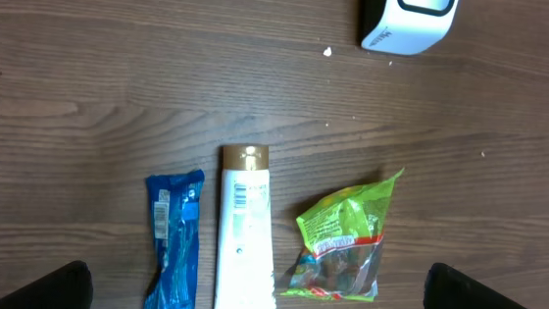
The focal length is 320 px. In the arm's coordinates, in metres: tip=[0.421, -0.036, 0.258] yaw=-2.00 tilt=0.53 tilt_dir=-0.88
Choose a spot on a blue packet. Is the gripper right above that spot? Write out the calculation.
Blue packet: at (173, 189)
Going straight down, the gripper lands at: (195, 205)
Error right in the image ≈ -0.021 m
Error up in the image ≈ 0.016 m
Image right, in the arm's axes = (cos(yaw), sin(yaw)) = (cos(-2.00), sin(-2.00)) = (-0.416, -0.909)
Image up, in the arm's axes = (-sin(yaw), cos(yaw)) = (0.909, -0.416)
Move = error right · image right + error up · image up = -0.021 · (-0.416, -0.909) + 0.016 · (0.909, -0.416) = (0.023, 0.012) m
Target = tip + move = (0.421, -0.036) + (0.023, 0.012) = (0.444, -0.024) m
Length of the move = √(0.023² + 0.012²) = 0.026 m
Lined up (within 0.02 m)? 0.026 ≥ 0.02, so no
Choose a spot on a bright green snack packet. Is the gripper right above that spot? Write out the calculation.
Bright green snack packet: at (341, 225)
Going straight down, the gripper lands at: (195, 205)
Error right in the image ≈ 0.159 m
Error up in the image ≈ -0.024 m
Image right, in the arm's axes = (cos(yaw), sin(yaw)) = (cos(-2.00), sin(-2.00)) = (-0.416, -0.909)
Image up, in the arm's axes = (-sin(yaw), cos(yaw)) = (0.909, -0.416)
Move = error right · image right + error up · image up = 0.159 · (-0.416, -0.909) + (-0.024) · (0.909, -0.416) = (-0.088, -0.135) m
Target = tip + move = (0.421, -0.036) + (-0.088, -0.135) = (0.333, -0.171) m
Length of the move = √((-0.088)² + (-0.135)²) = 0.161 m
Lined up (within 0.02 m)? 0.161 ≥ 0.02, so no
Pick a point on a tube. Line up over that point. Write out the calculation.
Tube: at (245, 304)
Going straight down, the gripper lands at: (195, 205)
Error right in the image ≈ 0.056 m
Error up in the image ≈ -0.111 m
Image right, in the arm's axes = (cos(yaw), sin(yaw)) = (cos(-2.00), sin(-2.00)) = (-0.416, -0.909)
Image up, in the arm's axes = (-sin(yaw), cos(yaw)) = (0.909, -0.416)
Move = error right · image right + error up · image up = 0.056 · (-0.416, -0.909) + (-0.111) · (0.909, -0.416) = (-0.124, -0.005) m
Target = tip + move = (0.421, -0.036) + (-0.124, -0.005) = (0.297, -0.041) m
Length of the move = √((-0.124)² + (-0.005)²) = 0.124 m
Lined up before moving (within 0.02 m)? 0.124 ≥ 0.02, so no
